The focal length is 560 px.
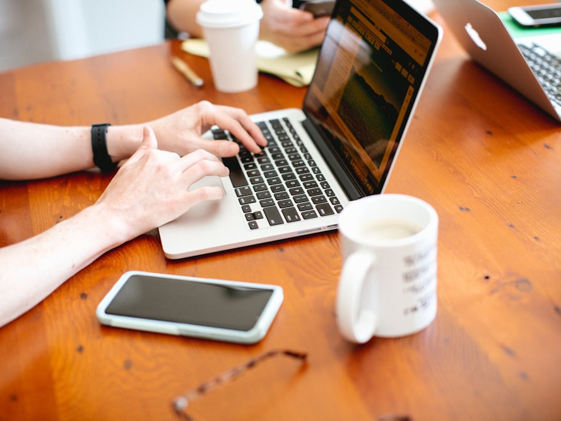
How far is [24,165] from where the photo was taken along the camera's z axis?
3.08ft

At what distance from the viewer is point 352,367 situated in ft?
1.84

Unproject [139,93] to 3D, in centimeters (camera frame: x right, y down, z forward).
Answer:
(-31, -25, 122)

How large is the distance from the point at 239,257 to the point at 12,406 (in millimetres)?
304

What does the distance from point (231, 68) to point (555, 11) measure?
77cm

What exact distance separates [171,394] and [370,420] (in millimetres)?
196

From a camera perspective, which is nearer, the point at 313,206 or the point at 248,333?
the point at 248,333

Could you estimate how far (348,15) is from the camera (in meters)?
0.91

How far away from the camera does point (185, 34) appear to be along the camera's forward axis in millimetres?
1526

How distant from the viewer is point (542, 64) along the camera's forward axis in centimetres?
110

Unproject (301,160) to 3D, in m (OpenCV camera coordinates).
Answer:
(0.03, -0.08, 0.90)

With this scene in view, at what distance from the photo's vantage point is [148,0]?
2806 millimetres

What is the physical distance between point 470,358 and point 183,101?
2.70 feet

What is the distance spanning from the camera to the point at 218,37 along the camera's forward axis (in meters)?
1.14

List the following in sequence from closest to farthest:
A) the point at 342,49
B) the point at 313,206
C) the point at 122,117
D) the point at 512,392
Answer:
the point at 512,392
the point at 313,206
the point at 342,49
the point at 122,117

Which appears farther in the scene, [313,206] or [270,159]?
[270,159]

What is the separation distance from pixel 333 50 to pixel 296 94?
0.20m

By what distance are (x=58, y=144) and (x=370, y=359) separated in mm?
675

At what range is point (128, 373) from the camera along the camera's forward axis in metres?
0.58

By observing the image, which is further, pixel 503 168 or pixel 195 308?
pixel 503 168

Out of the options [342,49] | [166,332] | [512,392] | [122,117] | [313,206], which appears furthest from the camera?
[122,117]

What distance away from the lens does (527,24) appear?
4.13 feet

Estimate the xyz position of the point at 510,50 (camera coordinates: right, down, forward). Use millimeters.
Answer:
(407, -283, 983)
